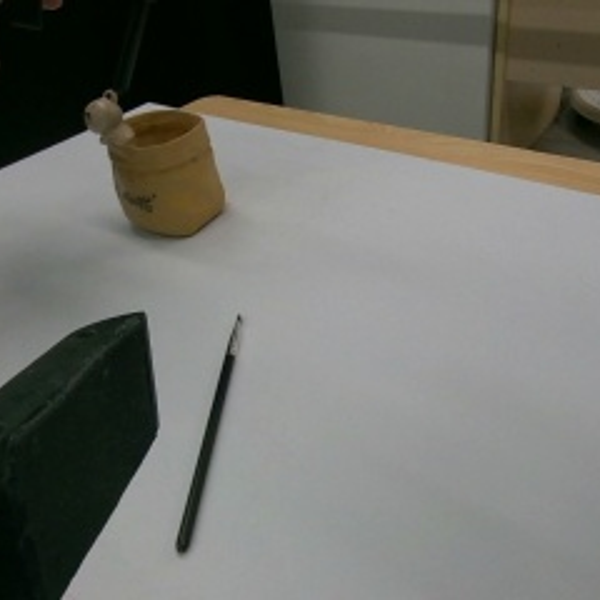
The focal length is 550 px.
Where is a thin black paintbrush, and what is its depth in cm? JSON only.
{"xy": [233, 341], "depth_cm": 32.2}
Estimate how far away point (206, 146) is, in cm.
40.5
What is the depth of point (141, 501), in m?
0.247
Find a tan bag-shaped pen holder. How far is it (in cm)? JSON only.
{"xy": [168, 181], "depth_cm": 39.4}
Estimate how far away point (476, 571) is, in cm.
21.0
